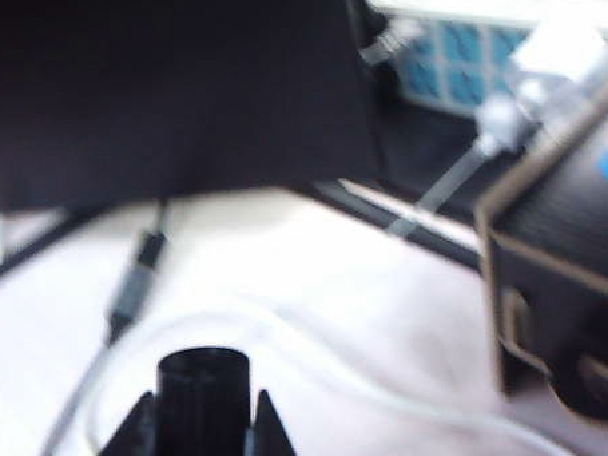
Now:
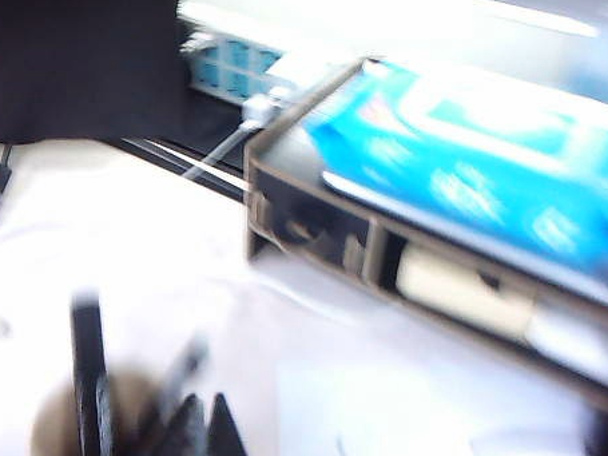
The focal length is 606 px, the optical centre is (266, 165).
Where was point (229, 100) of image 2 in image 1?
[453, 111]
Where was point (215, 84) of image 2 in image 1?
[434, 90]
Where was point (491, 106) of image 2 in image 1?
out of view
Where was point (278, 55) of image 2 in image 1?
[526, 31]
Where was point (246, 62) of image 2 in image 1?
[477, 50]
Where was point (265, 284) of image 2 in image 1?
[534, 441]
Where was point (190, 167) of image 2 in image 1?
[398, 218]
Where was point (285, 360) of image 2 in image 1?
out of view
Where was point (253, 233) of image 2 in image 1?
[506, 352]
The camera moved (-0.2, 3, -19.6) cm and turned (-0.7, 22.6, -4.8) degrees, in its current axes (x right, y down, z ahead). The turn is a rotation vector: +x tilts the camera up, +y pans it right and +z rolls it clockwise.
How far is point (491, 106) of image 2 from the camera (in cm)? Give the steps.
In image 1: out of view, so can't triangulate
Estimated depth ~ 41.2 cm
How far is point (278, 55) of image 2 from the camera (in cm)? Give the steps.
In image 1: (526, 31)
Lens distortion: small
Without the rotation = (526, 31) rotated by (0.7, -22.6, 4.8) degrees = (283, 46)
Disparity in y = 46 - 55 = -9 px, too small to triangulate
Estimated depth ~ 65.2 cm
